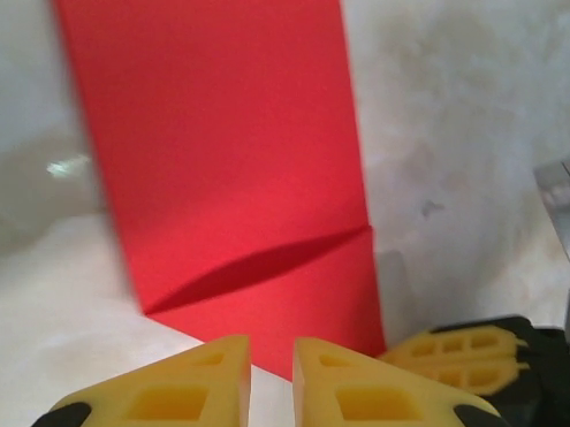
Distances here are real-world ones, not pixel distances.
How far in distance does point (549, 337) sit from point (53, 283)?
0.162 m

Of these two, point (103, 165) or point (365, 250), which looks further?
point (365, 250)

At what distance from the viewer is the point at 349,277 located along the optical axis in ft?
0.596

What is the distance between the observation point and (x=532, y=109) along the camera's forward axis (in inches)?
9.80

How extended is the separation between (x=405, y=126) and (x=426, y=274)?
0.226 feet

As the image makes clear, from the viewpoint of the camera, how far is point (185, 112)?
0.137 meters

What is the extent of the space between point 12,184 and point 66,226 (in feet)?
0.058

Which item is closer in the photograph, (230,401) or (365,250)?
(230,401)

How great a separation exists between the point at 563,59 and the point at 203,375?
0.283 metres

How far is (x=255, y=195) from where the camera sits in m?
0.155

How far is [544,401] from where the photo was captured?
13.7 centimetres

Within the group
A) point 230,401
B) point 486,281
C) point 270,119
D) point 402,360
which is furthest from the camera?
point 486,281

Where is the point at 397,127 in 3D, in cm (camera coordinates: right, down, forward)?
(4.8, -3.7, 19.3)

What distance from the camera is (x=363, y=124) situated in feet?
0.598

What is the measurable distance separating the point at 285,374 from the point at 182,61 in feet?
0.379

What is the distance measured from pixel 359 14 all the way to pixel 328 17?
0.019 meters

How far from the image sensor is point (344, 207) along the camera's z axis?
178mm

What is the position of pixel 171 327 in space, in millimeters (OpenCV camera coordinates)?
(-36, 36, 144)

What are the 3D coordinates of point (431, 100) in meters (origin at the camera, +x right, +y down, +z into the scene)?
(0.066, -0.051, 0.203)

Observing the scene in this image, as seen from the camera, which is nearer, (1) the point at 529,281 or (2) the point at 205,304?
(2) the point at 205,304

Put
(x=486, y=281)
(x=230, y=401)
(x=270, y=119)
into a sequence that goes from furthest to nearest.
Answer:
(x=486, y=281) > (x=270, y=119) > (x=230, y=401)

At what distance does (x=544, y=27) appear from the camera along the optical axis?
0.816 feet

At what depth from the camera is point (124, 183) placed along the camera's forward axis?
0.431 feet
